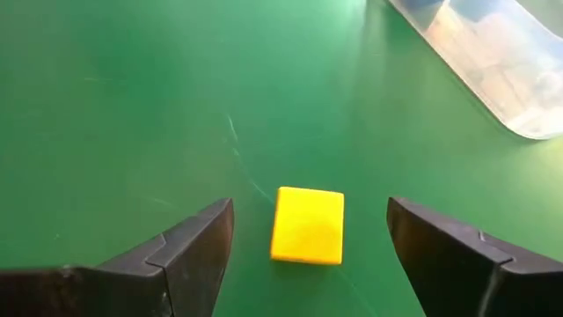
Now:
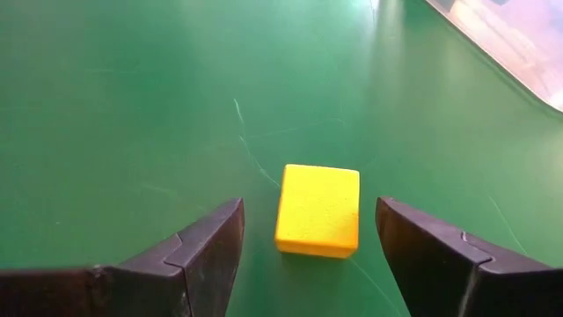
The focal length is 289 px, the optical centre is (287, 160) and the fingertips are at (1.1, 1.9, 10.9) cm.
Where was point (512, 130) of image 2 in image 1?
[476, 149]
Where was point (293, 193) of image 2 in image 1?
[286, 214]
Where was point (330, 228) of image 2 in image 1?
[318, 245]
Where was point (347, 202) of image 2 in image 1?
[333, 222]
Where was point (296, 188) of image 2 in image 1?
[289, 210]
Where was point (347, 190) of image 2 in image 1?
[332, 211]
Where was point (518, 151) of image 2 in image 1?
[480, 167]
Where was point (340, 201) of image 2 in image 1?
[327, 221]
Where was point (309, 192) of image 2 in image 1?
[300, 213]
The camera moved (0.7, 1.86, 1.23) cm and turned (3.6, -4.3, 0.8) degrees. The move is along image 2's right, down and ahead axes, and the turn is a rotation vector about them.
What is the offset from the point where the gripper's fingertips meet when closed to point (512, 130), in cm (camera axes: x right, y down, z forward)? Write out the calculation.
Same point in image 1: (476, 149)
Lens distortion: small
Corrected for the turn = (476, 149) rotated by (-3.6, 4.3, -0.8) degrees = (508, 164)
Parallax in y = 164 - 130 = 34 px
Pixels from centre = 164 - 160 = 4 px
Depth = (focal length · move down - pixels from centre · move ahead) / parallax = (289 · 1.86 - 4 · 1.23) / 34 = (537.54 - 4.92) / 34 = 532.62 / 34 = 15.7 cm
Right of the camera ≈ 12.4 cm
Down from the camera ≈ -1.6 cm
From the fingertips = (right, down, depth) - fingertips = (12.4, -1.6, 15.7) - (1.1, 1.9, 10.9) = (11.3, -3.5, 4.8) cm
Between the fingers? no
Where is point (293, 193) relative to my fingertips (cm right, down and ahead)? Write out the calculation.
Same point in image 1: (286, 214)
Lens distortion: small
Corrected for the turn = (286, 214) rotated by (-3.6, 4.3, -0.8) degrees = (309, 233)
Parallax in y = 233 - 193 = 40 px
Pixels from centre = 233 - 160 = 73 px
Depth = (focal length · move down - pixels from centre · move ahead) / parallax = (289 · 1.86 - 73 · 1.23) / 40 = (537.54 - 89.79) / 40 = 447.75 / 40 = 11.2 cm
Right of the camera = (x - centre x) · depth / focal length = (293 - 287) · 11.2 / 289 = 0.2 cm
Down from the camera = (y - centre y) · depth / focal length = (193 - 160) · 11.2 / 289 = 1.3 cm
From the fingertips = (right, down, depth) - fingertips = (0.2, 1.3, 11.2) - (1.1, 1.9, 10.9) = (-0.9, -0.6, 0.3) cm
Between the fingers? yes
